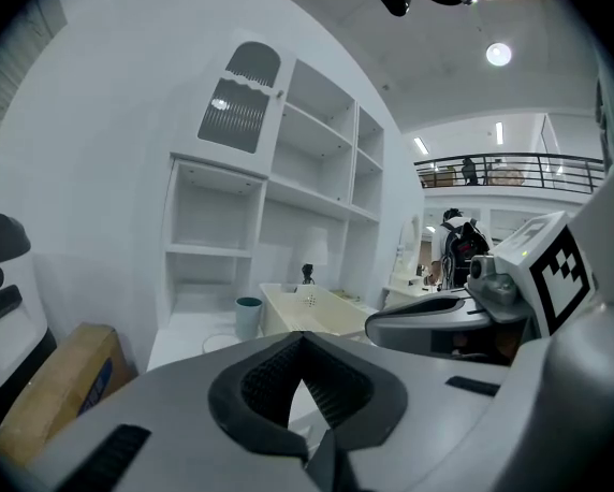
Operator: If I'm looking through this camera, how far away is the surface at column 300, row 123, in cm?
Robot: Somewhere near 60.9 centimeters.
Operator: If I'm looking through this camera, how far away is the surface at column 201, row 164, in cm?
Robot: Somewhere near 38.4 centimeters.
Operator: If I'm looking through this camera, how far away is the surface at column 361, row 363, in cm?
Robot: Somewhere near 6.2 centimeters.
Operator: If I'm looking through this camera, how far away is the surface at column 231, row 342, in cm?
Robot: Somewhere near 28.2 centimeters.
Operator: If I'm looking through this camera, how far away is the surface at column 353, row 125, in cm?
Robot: Somewhere near 73.0 centimeters.
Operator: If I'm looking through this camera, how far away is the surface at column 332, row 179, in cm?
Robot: Somewhere near 82.5 centimeters.
